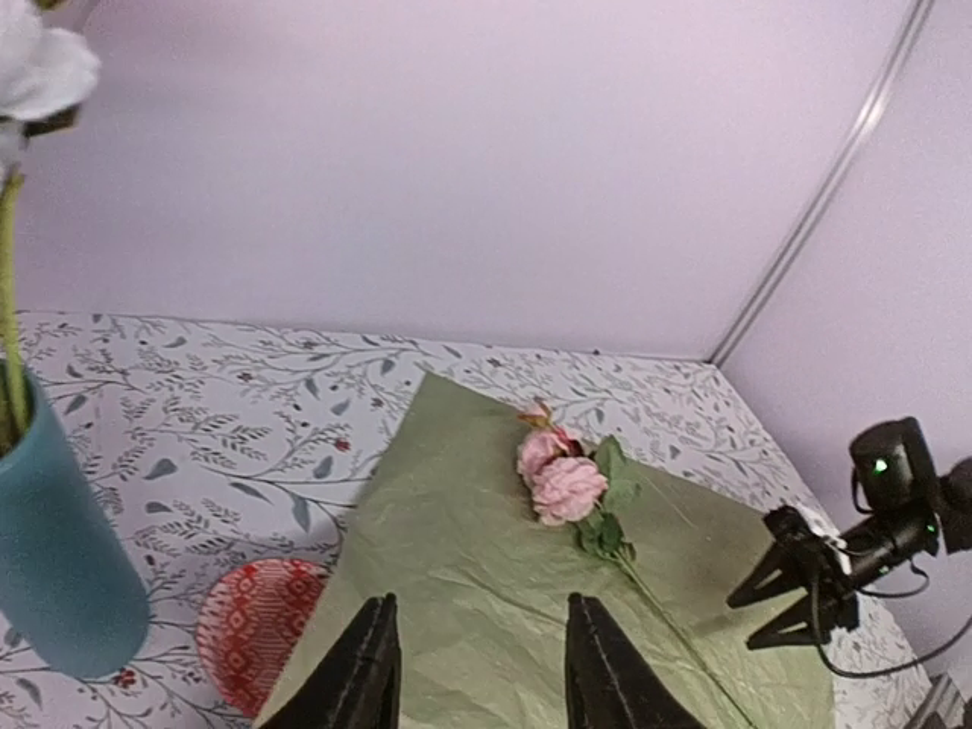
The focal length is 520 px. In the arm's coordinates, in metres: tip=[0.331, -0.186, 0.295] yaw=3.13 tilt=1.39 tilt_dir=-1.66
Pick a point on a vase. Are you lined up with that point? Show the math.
Vase: at (61, 549)
Where the gripper would land, going straight down: below the image
Error right in the image: about -0.151 m
Error up in the image: about 0.040 m
Image right, in the arm's axes = (cos(yaw), sin(yaw)) = (cos(3.13), sin(3.13)) = (-1.000, 0.012)
Image up, in the arm's axes = (-sin(yaw), cos(yaw)) = (-0.012, -1.000)
Move = error right * image right + error up * image up = -0.151 * (-1.000, 0.012) + 0.040 * (-0.012, -1.000) = (0.151, -0.042) m
New position = tip + move = (0.331, -0.186) + (0.151, -0.042) = (0.482, -0.228) m
Length of the move = sqrt(0.151^2 + (-0.042)^2) = 0.157 m
Lined up (within 0.02 m)? 0.157 >= 0.02, so no
